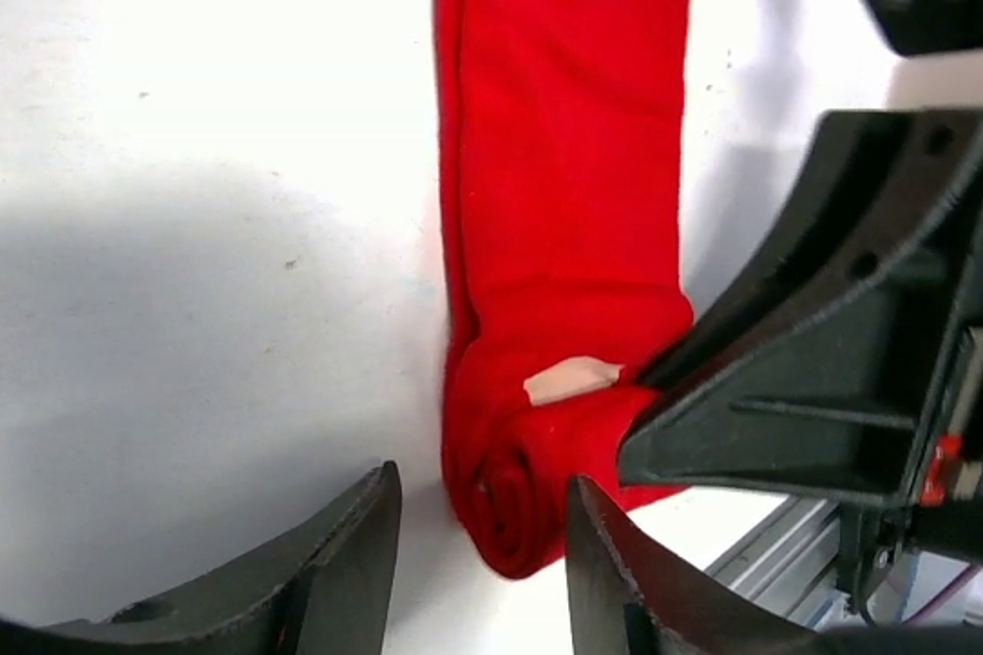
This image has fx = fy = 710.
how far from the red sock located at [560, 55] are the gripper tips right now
10.3 centimeters.

